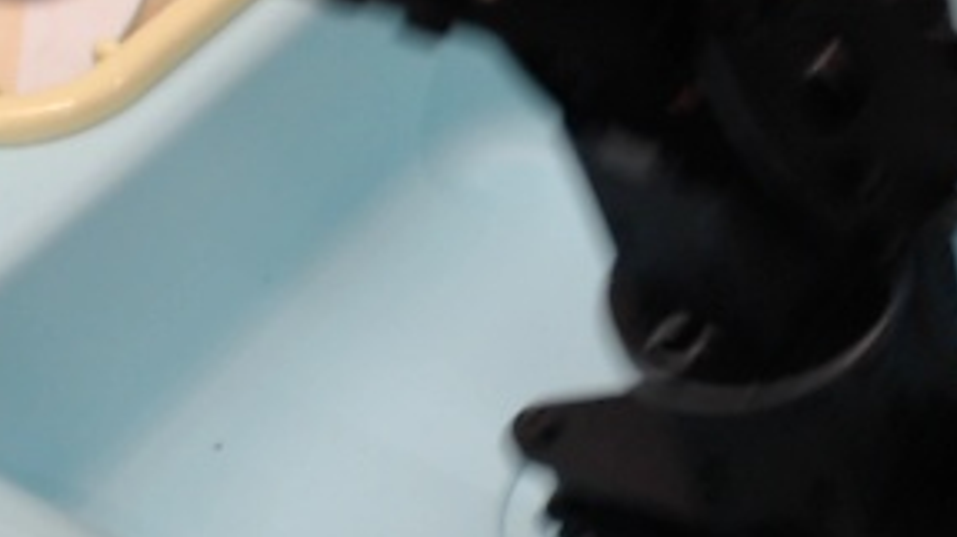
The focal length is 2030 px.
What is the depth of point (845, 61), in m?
0.23
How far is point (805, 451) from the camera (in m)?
0.28
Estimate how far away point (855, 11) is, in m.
0.23
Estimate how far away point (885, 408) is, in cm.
28.4
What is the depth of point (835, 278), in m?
0.26
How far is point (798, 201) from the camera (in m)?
0.23
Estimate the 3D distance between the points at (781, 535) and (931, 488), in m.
0.02
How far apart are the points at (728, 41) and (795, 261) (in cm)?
4.8
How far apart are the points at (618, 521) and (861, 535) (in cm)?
5.2
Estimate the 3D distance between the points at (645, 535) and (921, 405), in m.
0.05
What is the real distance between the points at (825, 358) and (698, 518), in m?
0.05
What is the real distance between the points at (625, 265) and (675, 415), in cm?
2.7
